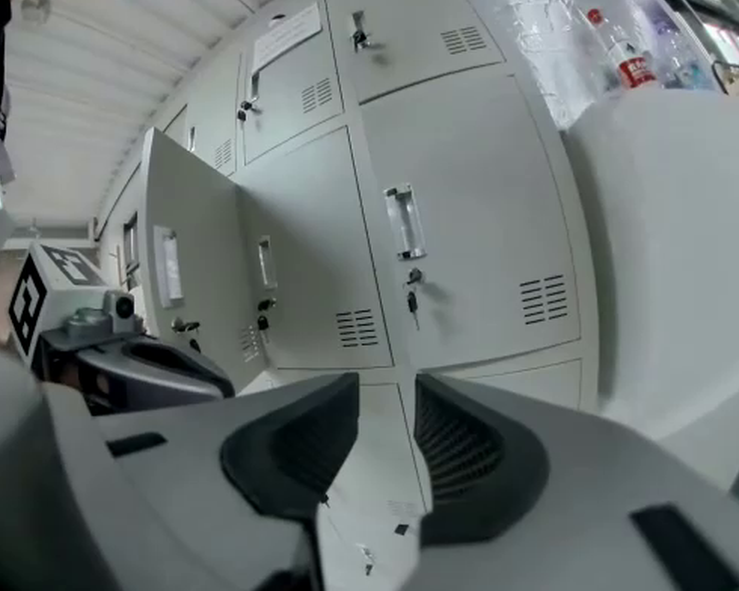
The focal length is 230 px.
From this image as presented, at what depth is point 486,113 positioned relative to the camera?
246 mm

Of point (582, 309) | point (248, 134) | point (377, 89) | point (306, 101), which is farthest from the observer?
point (248, 134)

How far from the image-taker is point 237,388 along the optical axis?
370mm

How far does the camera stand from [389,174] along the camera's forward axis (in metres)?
0.314

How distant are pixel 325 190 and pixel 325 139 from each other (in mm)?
99

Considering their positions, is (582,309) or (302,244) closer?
(582,309)

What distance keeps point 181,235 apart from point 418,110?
0.411 m

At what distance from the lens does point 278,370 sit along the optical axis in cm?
47.1

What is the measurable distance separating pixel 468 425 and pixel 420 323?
25.9 cm

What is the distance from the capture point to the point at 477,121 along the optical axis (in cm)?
25.3

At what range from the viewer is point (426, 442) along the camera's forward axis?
0.104 meters

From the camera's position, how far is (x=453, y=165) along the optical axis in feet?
0.912

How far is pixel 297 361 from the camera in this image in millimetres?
445

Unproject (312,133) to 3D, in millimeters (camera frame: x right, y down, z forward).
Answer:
(-111, -299, 358)

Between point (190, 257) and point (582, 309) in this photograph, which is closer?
point (582, 309)

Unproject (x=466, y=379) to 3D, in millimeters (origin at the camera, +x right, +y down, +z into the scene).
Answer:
(147, 131, 326)

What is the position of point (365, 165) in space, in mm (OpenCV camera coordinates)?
(-8, -209, 330)

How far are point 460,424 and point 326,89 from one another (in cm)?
52.4

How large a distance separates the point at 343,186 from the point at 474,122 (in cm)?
23.1

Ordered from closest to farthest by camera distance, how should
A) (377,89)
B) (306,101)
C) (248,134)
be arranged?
(377,89) → (306,101) → (248,134)

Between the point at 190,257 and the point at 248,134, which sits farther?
the point at 248,134

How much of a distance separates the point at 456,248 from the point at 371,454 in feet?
1.391

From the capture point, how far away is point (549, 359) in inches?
10.90
